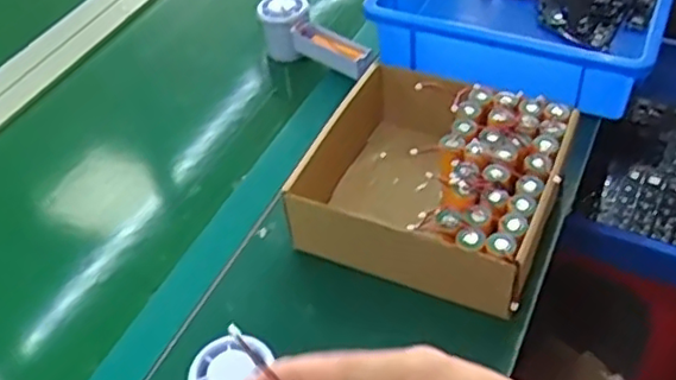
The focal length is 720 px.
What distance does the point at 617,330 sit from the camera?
1.122m

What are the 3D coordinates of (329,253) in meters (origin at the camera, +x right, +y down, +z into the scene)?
(-0.007, 0.053, 0.595)

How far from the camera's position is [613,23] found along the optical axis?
812 millimetres

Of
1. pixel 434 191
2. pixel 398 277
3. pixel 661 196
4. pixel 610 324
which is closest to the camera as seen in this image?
pixel 398 277

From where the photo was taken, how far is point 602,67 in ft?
2.150

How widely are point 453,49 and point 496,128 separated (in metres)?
0.158

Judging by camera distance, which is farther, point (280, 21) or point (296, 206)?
point (280, 21)

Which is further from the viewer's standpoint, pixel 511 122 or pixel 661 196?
pixel 661 196

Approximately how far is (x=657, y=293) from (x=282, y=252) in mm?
681

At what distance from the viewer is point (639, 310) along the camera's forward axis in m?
1.087

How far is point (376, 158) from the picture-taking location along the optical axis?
0.690 metres

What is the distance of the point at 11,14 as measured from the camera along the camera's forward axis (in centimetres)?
146.9

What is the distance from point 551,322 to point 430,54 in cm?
60.4

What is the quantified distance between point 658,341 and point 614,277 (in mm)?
159

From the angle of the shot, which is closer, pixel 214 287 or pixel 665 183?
pixel 214 287

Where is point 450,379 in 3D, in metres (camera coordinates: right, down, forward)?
(0.047, 0.079, 0.297)

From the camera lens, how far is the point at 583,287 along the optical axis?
3.630ft

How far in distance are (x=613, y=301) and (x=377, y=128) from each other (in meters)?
0.592

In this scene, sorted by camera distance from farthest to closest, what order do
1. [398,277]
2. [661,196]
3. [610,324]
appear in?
[610,324] > [661,196] > [398,277]

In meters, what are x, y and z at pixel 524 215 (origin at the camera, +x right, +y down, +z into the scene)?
(0.139, 0.019, 0.530)

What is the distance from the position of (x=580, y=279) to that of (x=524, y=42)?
541mm

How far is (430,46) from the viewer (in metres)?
0.740

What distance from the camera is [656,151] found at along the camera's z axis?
3.233 feet
